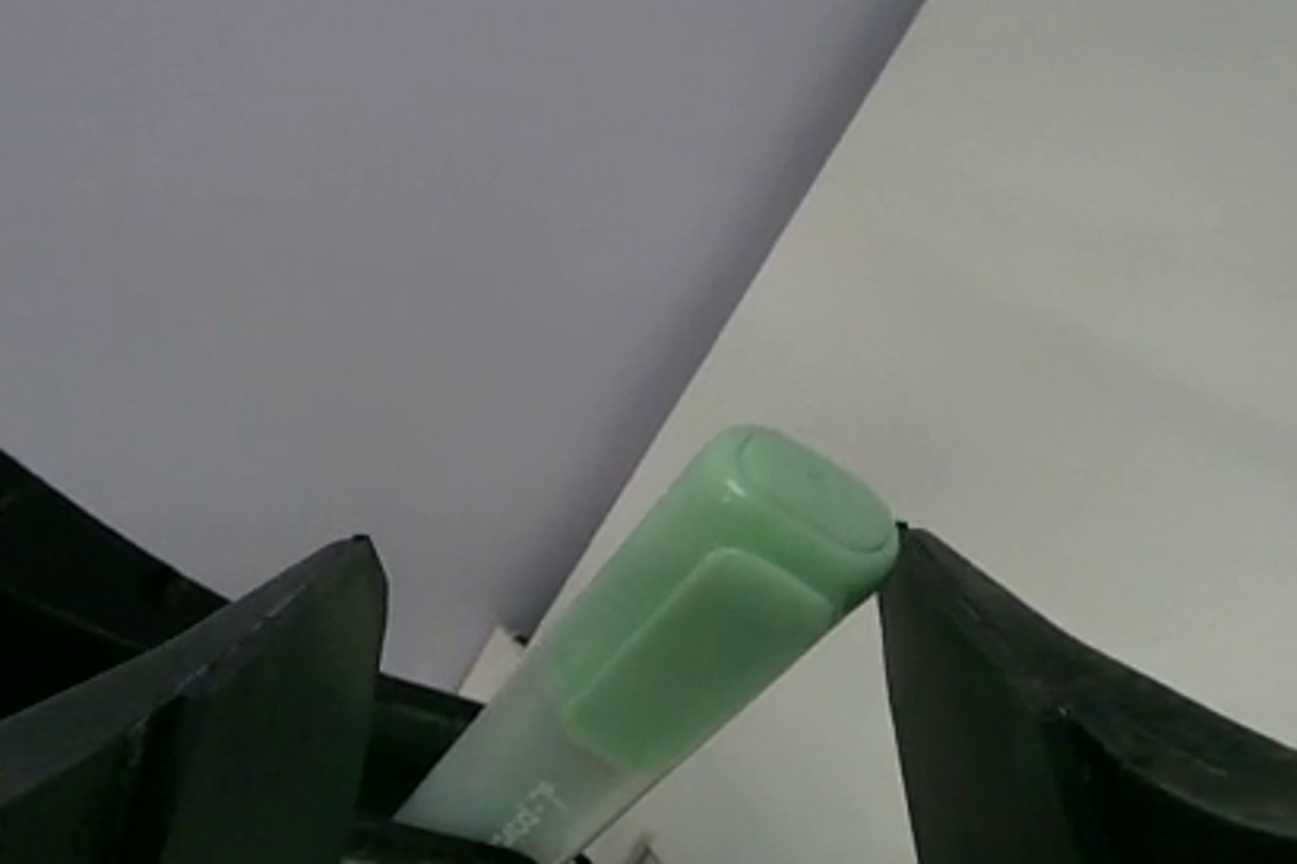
What does the green marker measure across?
Answer:
Width-wise, the green marker comes in at 2.1cm.
How far into the scene is the green marker, counting from the camera?
Answer:
The depth of the green marker is 12.1cm.
